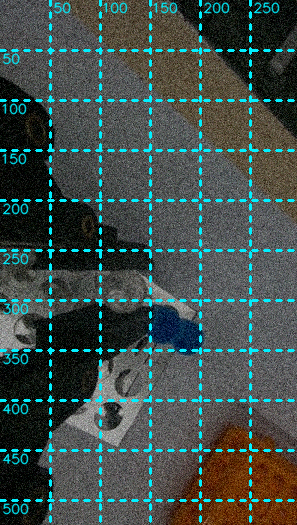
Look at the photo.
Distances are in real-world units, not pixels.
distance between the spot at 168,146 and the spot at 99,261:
8.3 in
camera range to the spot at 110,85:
9.5 in
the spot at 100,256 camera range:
3.1 in
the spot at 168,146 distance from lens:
10.1 in
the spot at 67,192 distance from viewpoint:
9.1 in
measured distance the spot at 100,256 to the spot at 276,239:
10.4 in
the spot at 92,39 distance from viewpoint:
9.3 in
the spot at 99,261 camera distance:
3.1 in
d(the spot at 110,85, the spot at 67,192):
4.2 in
